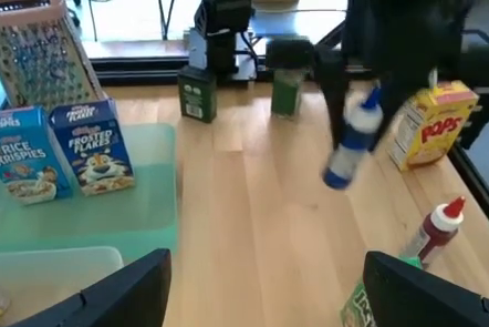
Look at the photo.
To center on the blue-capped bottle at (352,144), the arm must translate right.
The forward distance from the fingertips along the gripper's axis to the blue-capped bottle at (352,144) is 23.4 cm.
